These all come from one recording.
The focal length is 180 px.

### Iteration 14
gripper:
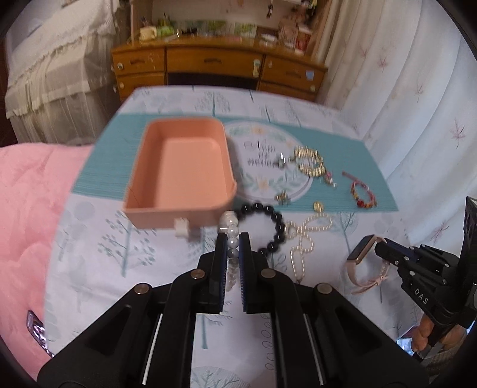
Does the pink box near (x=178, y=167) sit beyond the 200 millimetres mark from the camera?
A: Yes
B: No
A
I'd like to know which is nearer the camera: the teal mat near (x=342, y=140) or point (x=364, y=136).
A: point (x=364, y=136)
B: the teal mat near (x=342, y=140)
B

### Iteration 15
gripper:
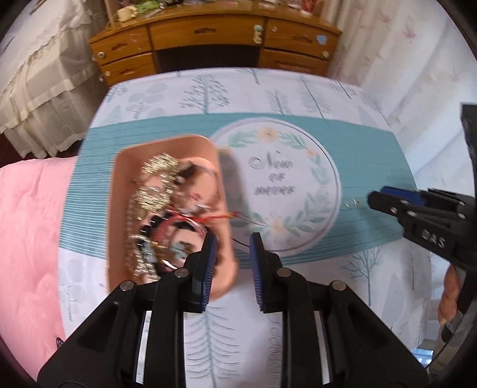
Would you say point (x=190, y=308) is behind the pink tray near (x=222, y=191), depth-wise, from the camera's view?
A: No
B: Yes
A
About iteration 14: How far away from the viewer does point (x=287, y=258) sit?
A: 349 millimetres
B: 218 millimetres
B
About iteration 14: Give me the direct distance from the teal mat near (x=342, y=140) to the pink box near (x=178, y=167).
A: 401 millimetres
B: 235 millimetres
A
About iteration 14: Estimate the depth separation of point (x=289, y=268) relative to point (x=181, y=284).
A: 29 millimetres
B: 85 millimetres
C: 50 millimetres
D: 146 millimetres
D
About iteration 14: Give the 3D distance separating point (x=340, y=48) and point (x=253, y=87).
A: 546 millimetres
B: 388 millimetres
A
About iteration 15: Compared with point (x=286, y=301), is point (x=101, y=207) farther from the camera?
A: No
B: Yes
B
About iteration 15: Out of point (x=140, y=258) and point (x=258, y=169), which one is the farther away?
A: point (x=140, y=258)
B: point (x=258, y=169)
B
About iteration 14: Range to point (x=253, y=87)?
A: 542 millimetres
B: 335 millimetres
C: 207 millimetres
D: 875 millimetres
D
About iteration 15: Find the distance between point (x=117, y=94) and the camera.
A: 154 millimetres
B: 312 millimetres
B
